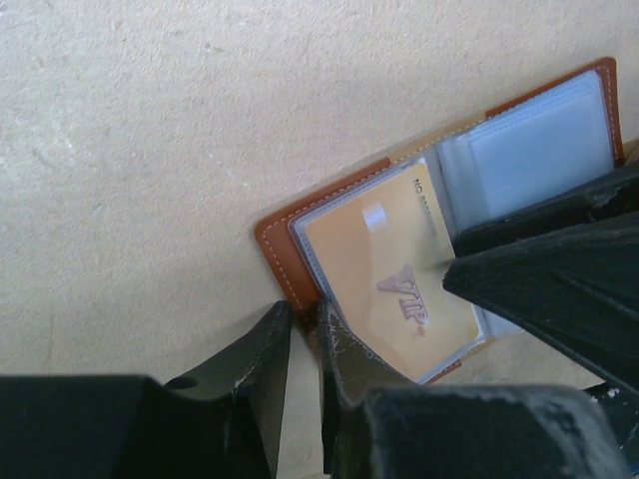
- distance camera the point at (452, 139)
(in centimeters)
= 15.0
- distance camera the point at (377, 258)
(in centimeters)
= 15.3
- How much distance separates the camera from the point at (392, 357) in centimeters?
= 16.5
- Find the distance between the point at (108, 67) and the camera. (in centimeters)
= 11.7
- How far does the point at (168, 28) lie from the point of view of this shot in centimeters?
= 11.9
- i need the depth for the point at (230, 110)
(in centimeters)
= 13.0
- What is the Euclidean distance between the point at (168, 28) and the point at (175, 266) in centimeters?
= 7.7
- how far the point at (392, 357) from the point at (452, 139)
(in centimeters)
= 9.3
